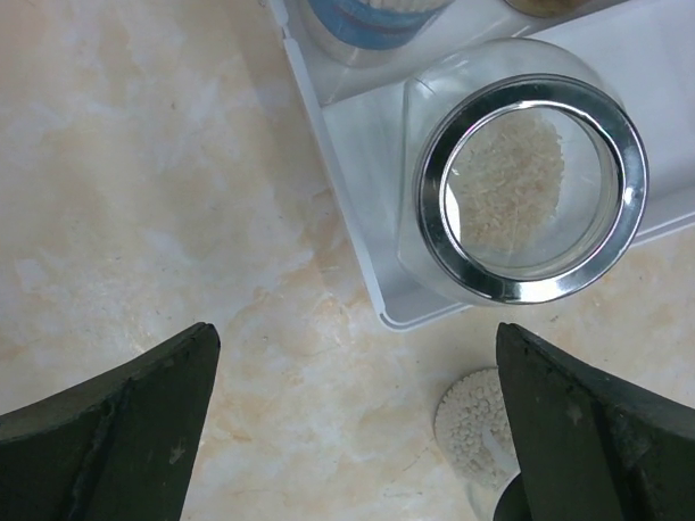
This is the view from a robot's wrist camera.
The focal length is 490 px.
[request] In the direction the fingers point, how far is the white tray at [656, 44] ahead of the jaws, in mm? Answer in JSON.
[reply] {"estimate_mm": 173}
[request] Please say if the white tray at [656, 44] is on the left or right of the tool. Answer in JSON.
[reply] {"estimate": "right"}
